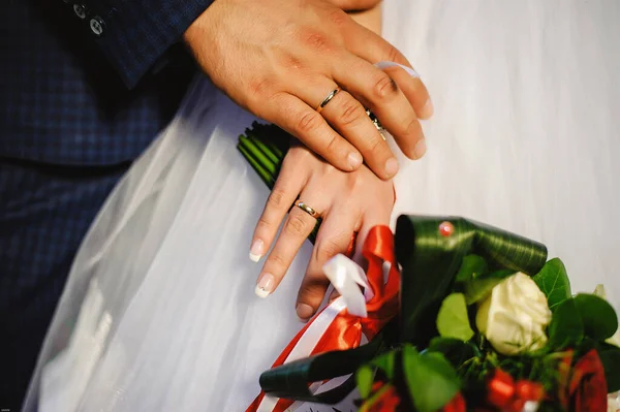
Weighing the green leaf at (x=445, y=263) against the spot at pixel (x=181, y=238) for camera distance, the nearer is the green leaf at (x=445, y=263).
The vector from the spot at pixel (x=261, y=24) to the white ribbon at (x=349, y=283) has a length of 0.340 metres.
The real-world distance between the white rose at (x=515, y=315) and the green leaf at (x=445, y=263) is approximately 0.060 metres.
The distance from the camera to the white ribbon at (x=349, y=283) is 0.492 metres.
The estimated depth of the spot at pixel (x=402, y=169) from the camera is 0.712 metres.
